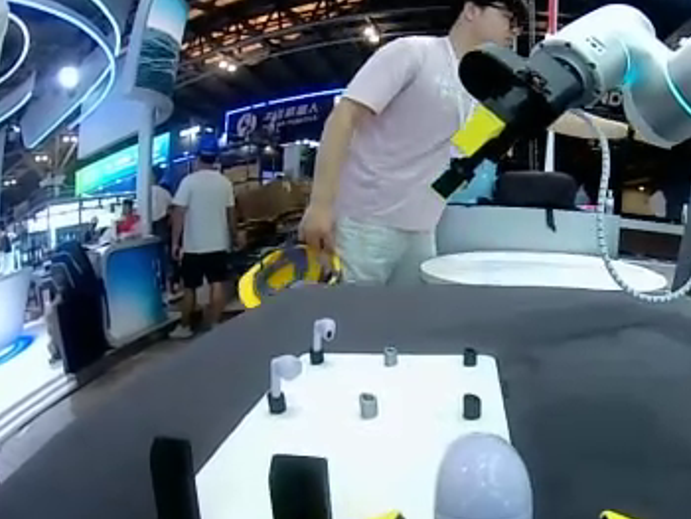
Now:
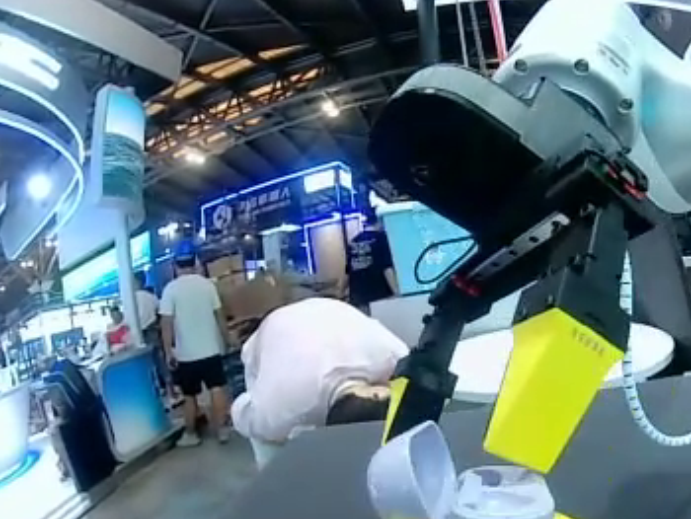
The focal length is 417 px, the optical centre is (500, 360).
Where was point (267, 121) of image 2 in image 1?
[305, 38]
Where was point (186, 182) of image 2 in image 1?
[214, 89]
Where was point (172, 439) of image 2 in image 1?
[165, 330]
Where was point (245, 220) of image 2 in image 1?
[269, 130]
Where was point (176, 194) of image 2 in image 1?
[202, 100]
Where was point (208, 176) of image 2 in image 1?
[237, 85]
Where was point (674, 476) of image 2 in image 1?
[639, 341]
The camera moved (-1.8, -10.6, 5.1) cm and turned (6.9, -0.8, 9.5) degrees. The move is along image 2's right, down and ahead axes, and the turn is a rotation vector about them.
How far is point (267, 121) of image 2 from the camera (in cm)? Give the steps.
In image 1: (305, 38)
Lens distortion: too large to triangulate
Depth ≈ 465.2 cm
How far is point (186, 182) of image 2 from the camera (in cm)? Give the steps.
In image 1: (214, 89)
Lens distortion: too large to triangulate
Depth ≈ 467.3 cm
